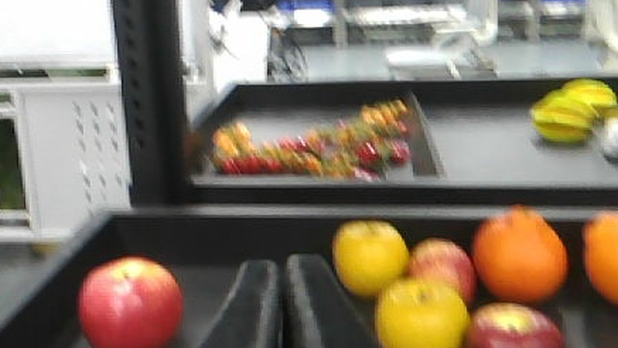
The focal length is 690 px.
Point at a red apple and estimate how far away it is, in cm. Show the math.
Pixel: (130, 297)
Edges: (83, 332), (177, 285)
Apparent size = √((177 − 83)² + (332 − 285)²) = 105 px
Physical size ≈ 9.3 cm
Distance from the camera = focal length × physical size / apparent size = 690 × 9.3 / 105 = 61.1 cm
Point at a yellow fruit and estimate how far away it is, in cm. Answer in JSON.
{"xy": [422, 314], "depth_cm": 60.9}
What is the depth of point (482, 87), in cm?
160.3
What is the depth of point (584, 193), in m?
0.891
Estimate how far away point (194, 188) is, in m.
0.954
